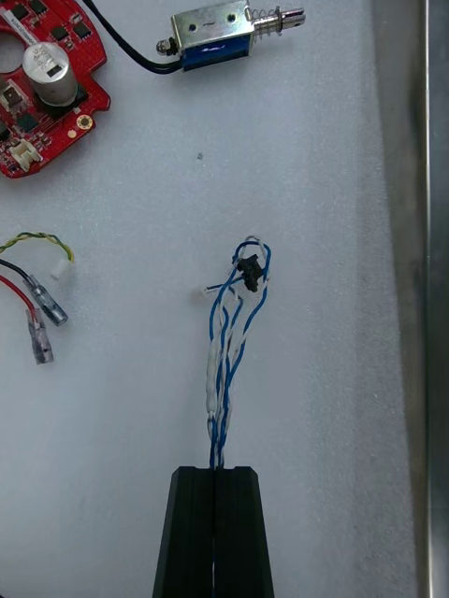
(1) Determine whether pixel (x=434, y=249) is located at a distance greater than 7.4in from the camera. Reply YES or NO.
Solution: NO.
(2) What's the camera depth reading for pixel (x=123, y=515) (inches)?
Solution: It's about 5.9in away.
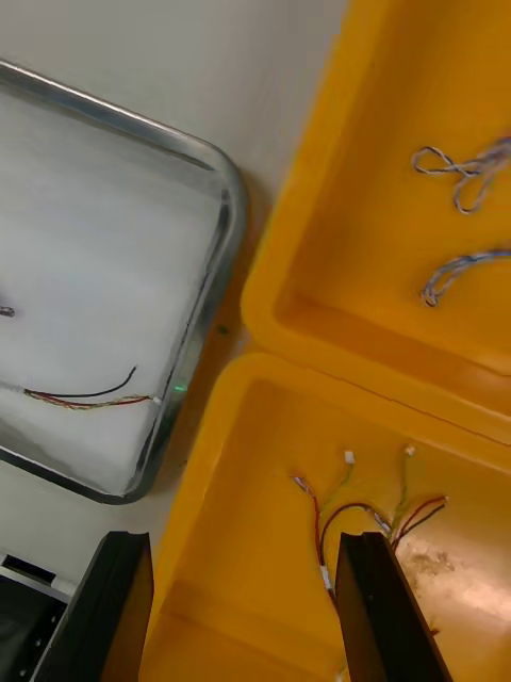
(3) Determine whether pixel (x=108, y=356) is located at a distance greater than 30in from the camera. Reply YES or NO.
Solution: NO.
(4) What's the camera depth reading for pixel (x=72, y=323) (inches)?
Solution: It's about 11.6in away.
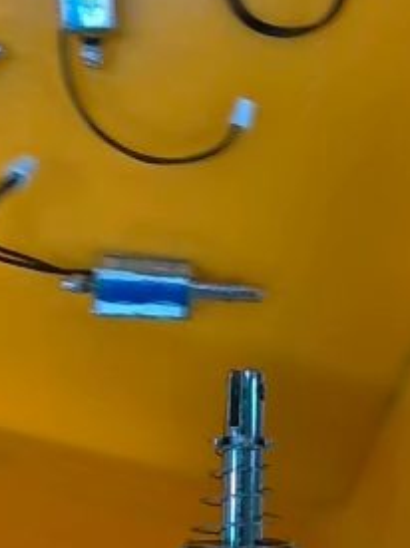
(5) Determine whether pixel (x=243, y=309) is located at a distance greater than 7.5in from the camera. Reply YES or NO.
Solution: YES.
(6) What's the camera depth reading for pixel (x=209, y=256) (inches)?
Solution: It's about 9.8in away.
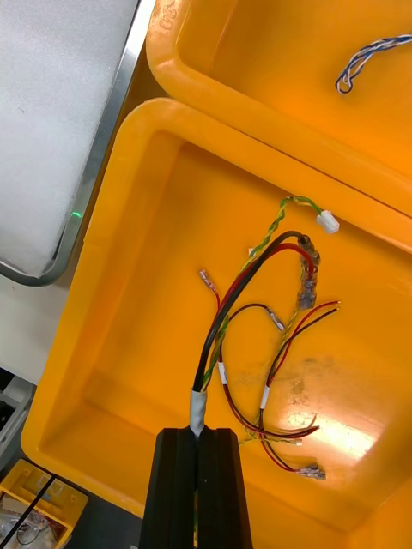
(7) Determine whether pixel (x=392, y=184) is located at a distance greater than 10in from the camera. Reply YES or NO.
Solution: NO.
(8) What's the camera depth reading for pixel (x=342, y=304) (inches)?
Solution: It's about 10.0in away.
